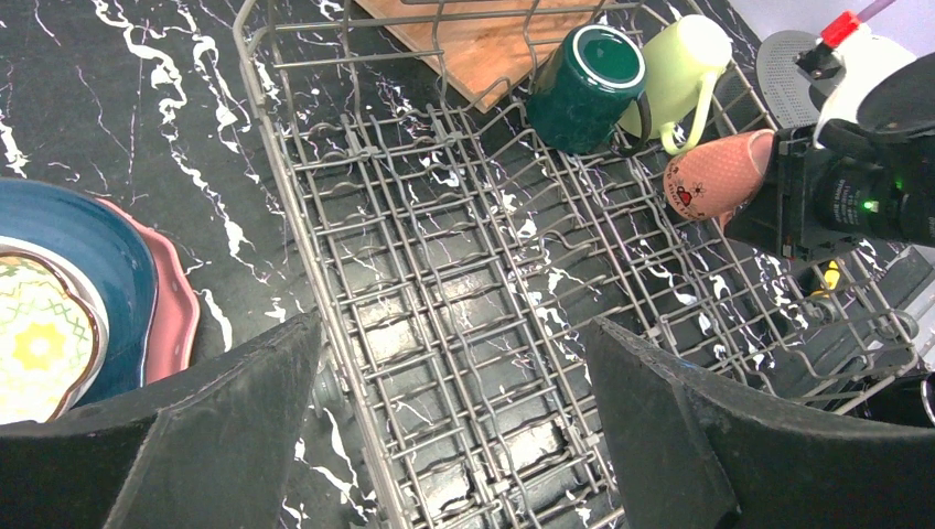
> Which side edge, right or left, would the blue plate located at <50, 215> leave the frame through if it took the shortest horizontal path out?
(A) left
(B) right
A
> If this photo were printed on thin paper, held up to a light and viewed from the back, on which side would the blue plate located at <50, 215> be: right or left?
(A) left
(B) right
B
